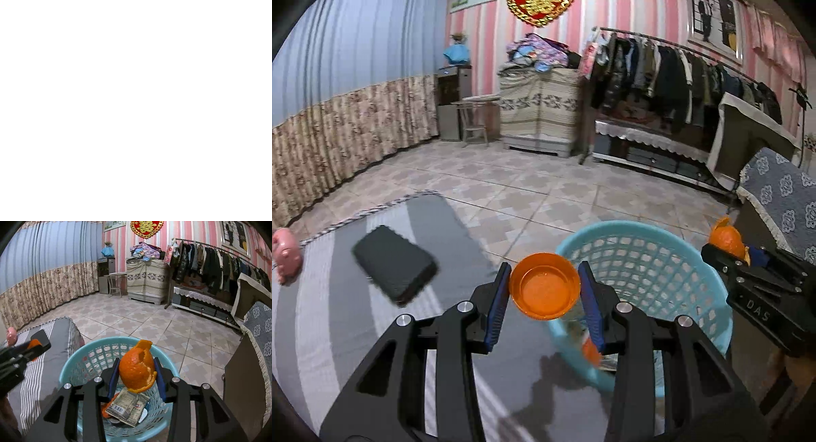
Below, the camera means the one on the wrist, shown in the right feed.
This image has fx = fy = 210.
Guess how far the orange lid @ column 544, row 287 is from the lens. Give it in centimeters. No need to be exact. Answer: It's roughly 11 cm from the lens.
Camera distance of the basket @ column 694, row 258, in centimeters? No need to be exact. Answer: The camera is 25 cm from the basket @ column 694, row 258.
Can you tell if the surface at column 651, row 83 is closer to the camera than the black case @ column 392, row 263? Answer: No.
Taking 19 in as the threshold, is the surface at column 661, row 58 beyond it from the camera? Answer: Yes.
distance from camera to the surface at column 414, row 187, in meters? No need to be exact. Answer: It's about 1.40 m away.
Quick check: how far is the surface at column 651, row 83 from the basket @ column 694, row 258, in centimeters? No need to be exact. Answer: Best guess: 164 cm.
